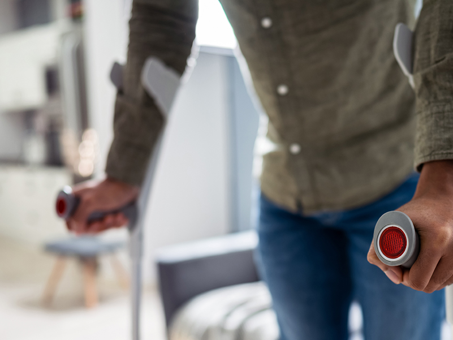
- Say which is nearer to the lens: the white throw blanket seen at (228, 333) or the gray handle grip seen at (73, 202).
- The gray handle grip.
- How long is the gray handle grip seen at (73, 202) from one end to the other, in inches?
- Approx. 5.5 in.
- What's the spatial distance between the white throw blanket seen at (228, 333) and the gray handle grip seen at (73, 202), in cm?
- Approx. 94.7 cm.
